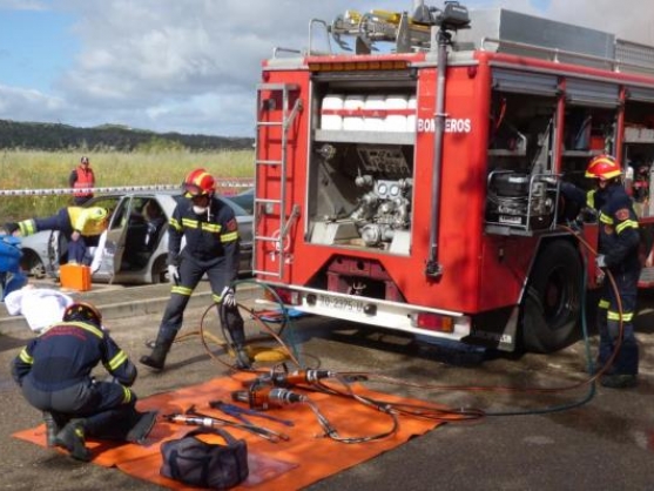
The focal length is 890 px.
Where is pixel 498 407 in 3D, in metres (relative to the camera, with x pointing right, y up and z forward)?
(1.26, -1.19, 6.58)

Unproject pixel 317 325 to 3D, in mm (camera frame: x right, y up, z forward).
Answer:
(-99, -849, 9446)

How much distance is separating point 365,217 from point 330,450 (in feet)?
10.2

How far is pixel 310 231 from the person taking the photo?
8149 mm

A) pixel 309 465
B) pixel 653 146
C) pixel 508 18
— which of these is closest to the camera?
pixel 309 465

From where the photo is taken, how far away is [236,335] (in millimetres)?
7587

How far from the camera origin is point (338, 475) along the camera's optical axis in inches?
202

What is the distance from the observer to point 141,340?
8621mm

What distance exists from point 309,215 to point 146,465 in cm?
341

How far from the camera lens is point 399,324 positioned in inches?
294

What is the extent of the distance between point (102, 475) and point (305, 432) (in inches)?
53.5

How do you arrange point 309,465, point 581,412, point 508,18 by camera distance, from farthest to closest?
point 508,18 > point 581,412 > point 309,465

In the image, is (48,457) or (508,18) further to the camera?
(508,18)

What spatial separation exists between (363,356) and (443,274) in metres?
1.38

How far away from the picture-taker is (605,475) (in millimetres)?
5212

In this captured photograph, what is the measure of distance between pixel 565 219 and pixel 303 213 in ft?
7.65

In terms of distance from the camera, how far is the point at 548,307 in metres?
8.24

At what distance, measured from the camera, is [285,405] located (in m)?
6.38

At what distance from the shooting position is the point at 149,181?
1063 inches

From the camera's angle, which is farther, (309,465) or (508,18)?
(508,18)

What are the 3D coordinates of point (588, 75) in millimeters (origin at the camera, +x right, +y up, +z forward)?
(2362, 1531, 8066)

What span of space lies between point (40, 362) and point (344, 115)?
12.2 feet

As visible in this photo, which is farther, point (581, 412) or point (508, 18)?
point (508, 18)
